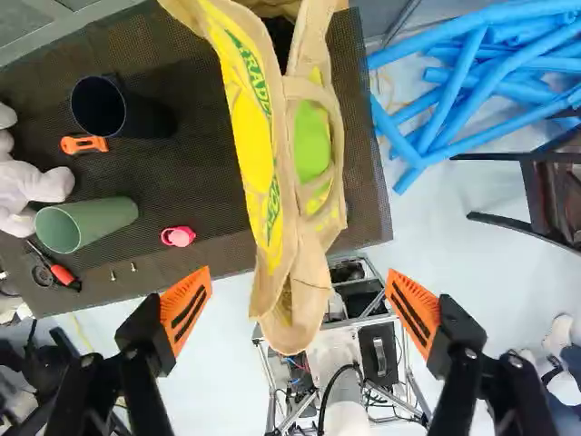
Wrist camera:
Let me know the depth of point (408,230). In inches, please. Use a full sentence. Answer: From where the picture was taken, point (408,230) is about 48.4 inches away.
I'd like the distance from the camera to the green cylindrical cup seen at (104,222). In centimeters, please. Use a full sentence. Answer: The range from the camera to the green cylindrical cup seen at (104,222) is 43.4 centimeters.
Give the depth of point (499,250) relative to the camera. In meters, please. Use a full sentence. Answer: From where the picture was taken, point (499,250) is about 1.260 meters away.
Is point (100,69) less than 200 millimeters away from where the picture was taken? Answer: No.
